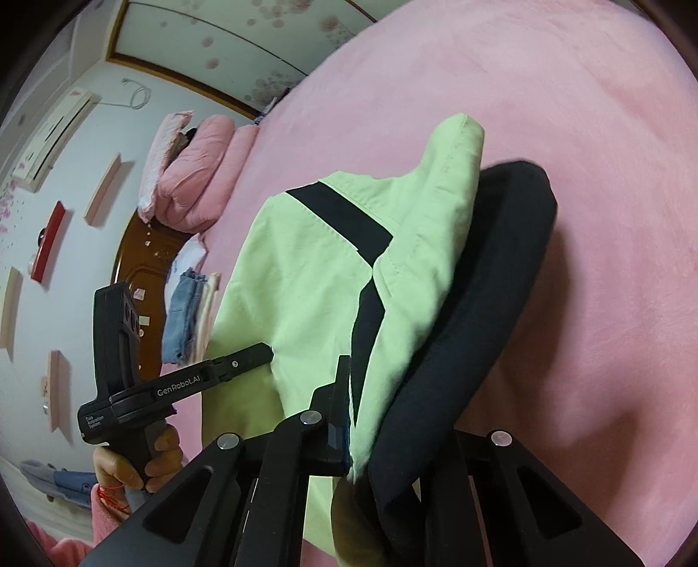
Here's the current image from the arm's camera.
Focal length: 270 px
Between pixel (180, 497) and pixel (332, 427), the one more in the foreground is pixel (180, 497).
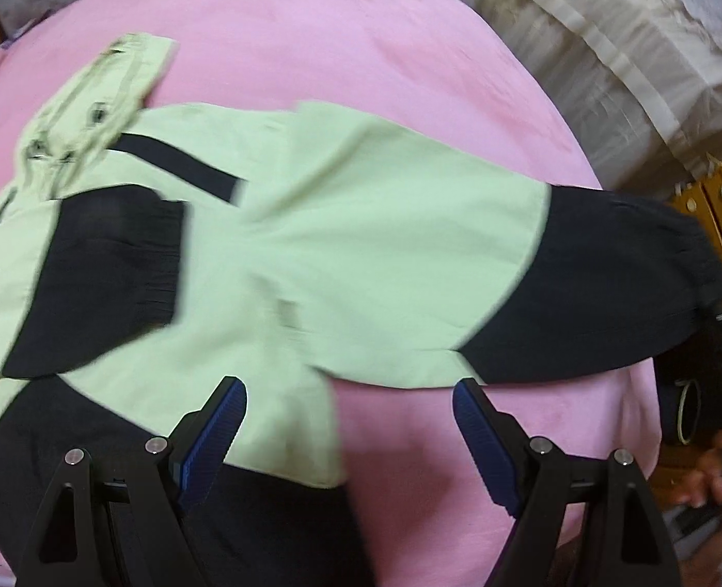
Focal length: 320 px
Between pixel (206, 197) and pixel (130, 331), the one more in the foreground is pixel (130, 331).
